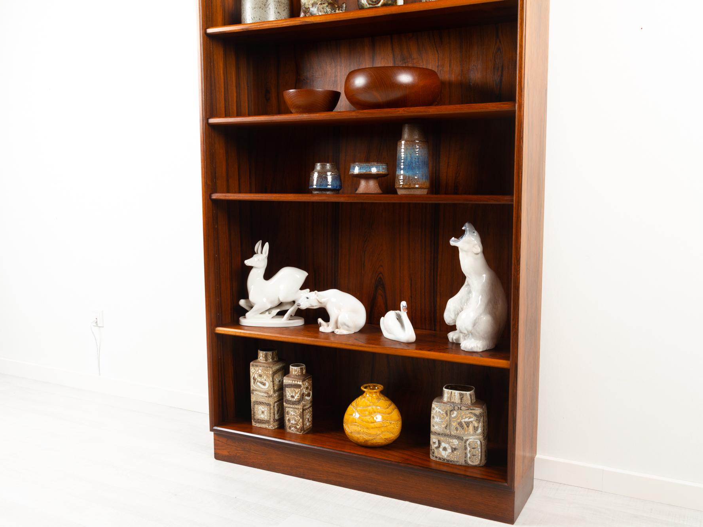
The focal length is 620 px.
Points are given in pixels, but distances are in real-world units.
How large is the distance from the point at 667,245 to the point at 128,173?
229cm

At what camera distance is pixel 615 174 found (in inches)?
77.1

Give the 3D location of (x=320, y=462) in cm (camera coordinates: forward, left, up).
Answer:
(212, 11, -68)

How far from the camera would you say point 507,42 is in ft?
6.59

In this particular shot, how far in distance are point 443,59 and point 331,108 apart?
417mm

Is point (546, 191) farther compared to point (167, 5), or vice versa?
point (167, 5)

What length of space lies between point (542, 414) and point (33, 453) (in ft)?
6.26

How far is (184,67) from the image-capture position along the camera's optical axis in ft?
8.88

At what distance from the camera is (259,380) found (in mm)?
2272

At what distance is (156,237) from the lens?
2872 mm

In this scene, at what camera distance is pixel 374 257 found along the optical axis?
7.55 ft

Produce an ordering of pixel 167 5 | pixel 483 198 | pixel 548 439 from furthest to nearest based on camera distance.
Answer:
pixel 167 5 > pixel 548 439 > pixel 483 198

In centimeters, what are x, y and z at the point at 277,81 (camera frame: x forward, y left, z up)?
(241, 29, 71)

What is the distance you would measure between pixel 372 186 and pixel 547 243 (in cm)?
61

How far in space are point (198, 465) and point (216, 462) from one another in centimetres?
7

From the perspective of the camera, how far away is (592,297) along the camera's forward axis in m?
2.02

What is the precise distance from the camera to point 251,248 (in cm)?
246

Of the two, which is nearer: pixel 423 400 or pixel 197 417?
pixel 423 400

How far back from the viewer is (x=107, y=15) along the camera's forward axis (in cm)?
288

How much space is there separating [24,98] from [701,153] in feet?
10.2

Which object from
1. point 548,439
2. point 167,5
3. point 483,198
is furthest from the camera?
point 167,5

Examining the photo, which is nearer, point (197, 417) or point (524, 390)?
point (524, 390)

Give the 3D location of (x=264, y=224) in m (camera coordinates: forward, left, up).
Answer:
(2.49, 0.35, 0.16)
